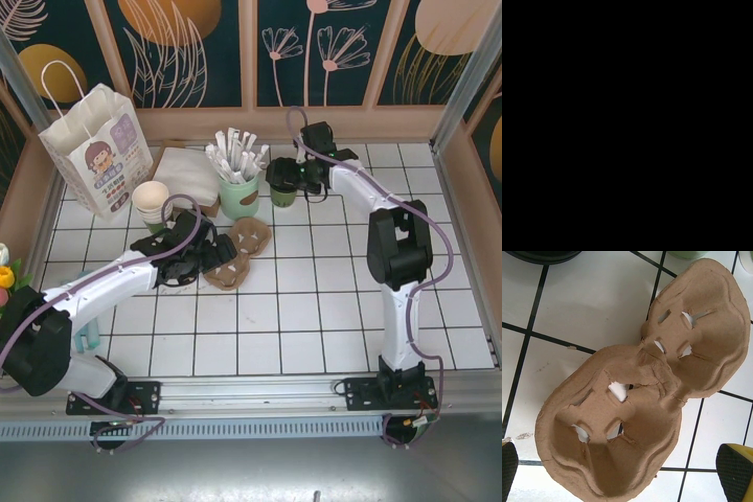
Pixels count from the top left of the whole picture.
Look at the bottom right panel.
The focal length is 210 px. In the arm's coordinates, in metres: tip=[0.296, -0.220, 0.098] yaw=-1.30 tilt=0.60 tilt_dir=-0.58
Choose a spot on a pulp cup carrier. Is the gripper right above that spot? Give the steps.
Pulp cup carrier: at (657, 382)
Where the gripper would land: (567, 412)
Offset right in the image ≈ 0.066 m
Offset up in the image ≈ 0.024 m
Image right, in the arm's axes = (cos(yaw), sin(yaw)) = (cos(-1.30), sin(-1.30)) = (0.267, -0.964)
Image up, in the arm's axes = (-sin(yaw), cos(yaw)) = (0.964, 0.267)
Move = offset right * image right + offset up * image up = 0.066 * (0.267, -0.964) + 0.024 * (0.964, 0.267) = (0.041, -0.057) m
Goal = tip + move = (0.296, -0.220) + (0.041, -0.057) = (0.337, -0.277) m
Length of the move = sqrt(0.041^2 + (-0.057)^2) = 0.070 m
Lined up (within 0.02 m)? 0.070 >= 0.02, so no
